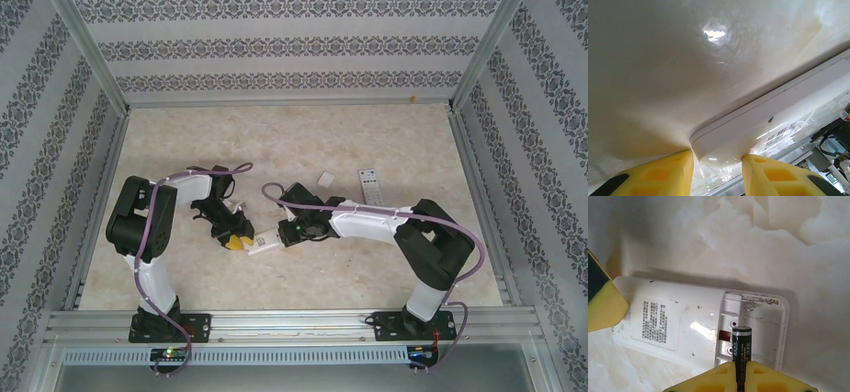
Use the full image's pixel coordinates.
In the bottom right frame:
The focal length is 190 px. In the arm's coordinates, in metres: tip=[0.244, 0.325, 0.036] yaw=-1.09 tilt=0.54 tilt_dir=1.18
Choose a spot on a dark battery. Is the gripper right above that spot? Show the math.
Dark battery: pixel (741, 345)
Where the gripper would land: (754, 355)
Error right in the picture: about 0.002 m
Error up in the picture: about 0.015 m
Picture right, in the arm's axes = (cos(yaw), sin(yaw)) = (cos(-1.09), sin(-1.09)) = (0.462, -0.887)
Picture up, in the arm's axes = (-sin(yaw), cos(yaw)) = (0.887, 0.462)
Move = error right * picture right + error up * picture up = 0.002 * (0.462, -0.887) + 0.015 * (0.887, 0.462) = (0.014, 0.005) m
New position = tip + move = (0.244, 0.325) + (0.014, 0.005) = (0.258, 0.330) m
Distance to move = sqrt(0.014^2 + 0.005^2) = 0.015 m
Lined up (within 0.02 m)? 0.015 < 0.02, so yes
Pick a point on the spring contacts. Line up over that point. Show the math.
Spring contacts: pixel (755, 300)
Where the gripper would land: (754, 355)
Error right in the picture: about 0.003 m
Error up in the picture: about 0.036 m
Picture right, in the arm's axes = (cos(yaw), sin(yaw)) = (cos(-1.09), sin(-1.09)) = (0.462, -0.887)
Picture up, in the arm's axes = (-sin(yaw), cos(yaw)) = (0.887, 0.462)
Move = error right * picture right + error up * picture up = 0.003 * (0.462, -0.887) + 0.036 * (0.887, 0.462) = (0.033, 0.014) m
New position = tip + move = (0.244, 0.325) + (0.033, 0.014) = (0.277, 0.339) m
Distance to move = sqrt(0.033^2 + 0.014^2) = 0.036 m
Lined up already (within 0.02 m)? 0.036 >= 0.02, so no
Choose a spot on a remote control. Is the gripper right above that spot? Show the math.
Remote control: pixel (677, 323)
Where the gripper would land: (754, 355)
Error right in the picture: about -0.044 m
Error up in the picture: about 0.022 m
Picture right, in the arm's axes = (cos(yaw), sin(yaw)) = (cos(-1.09), sin(-1.09)) = (0.462, -0.887)
Picture up, in the arm's axes = (-sin(yaw), cos(yaw)) = (0.887, 0.462)
Move = error right * picture right + error up * picture up = -0.044 * (0.462, -0.887) + 0.022 * (0.887, 0.462) = (-0.001, 0.049) m
New position = tip + move = (0.244, 0.325) + (-0.001, 0.049) = (0.243, 0.374) m
Distance to move = sqrt((-0.001)^2 + 0.049^2) = 0.049 m
Lined up (within 0.02 m)? 0.049 >= 0.02, so no
